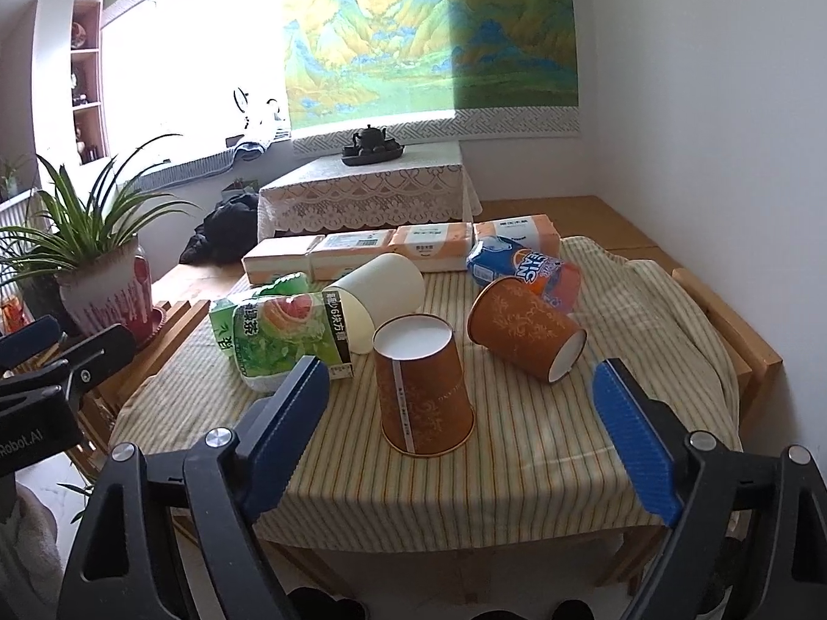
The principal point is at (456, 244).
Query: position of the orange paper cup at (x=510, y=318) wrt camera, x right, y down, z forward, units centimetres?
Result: (4.1, 5.0, 30.2)
